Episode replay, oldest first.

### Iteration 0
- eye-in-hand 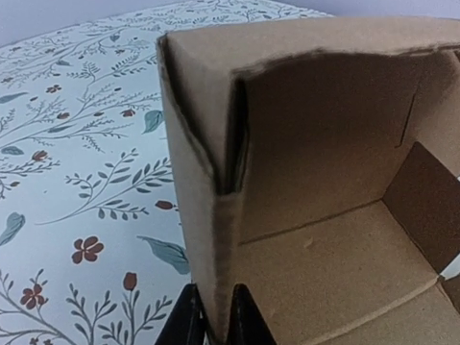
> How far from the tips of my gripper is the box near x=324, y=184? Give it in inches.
2.9 in

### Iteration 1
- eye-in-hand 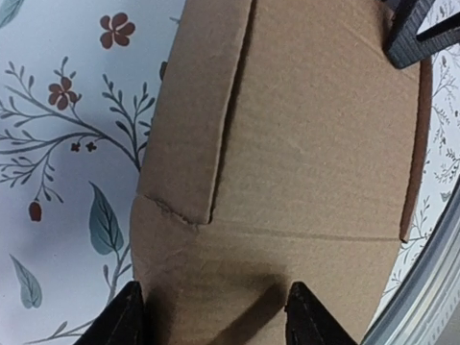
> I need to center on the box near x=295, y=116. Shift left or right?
right
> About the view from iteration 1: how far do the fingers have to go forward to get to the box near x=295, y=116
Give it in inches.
1.1 in
